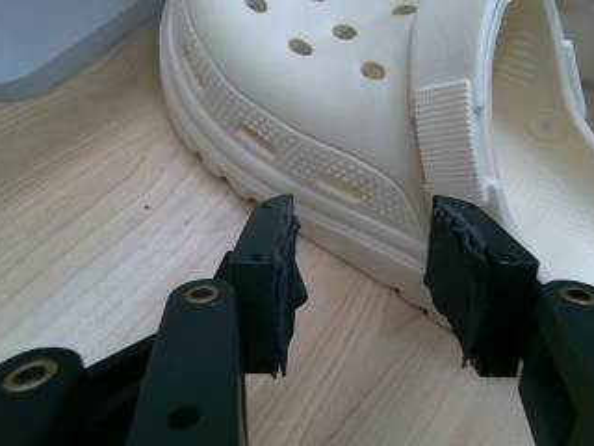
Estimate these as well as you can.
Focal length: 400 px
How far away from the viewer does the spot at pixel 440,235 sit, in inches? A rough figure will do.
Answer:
It's roughly 4 inches from the lens.
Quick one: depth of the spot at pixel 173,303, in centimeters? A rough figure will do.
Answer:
About 7 centimeters.
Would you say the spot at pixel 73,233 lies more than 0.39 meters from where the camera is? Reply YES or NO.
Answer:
NO.
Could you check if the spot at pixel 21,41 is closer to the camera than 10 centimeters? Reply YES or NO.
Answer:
NO.
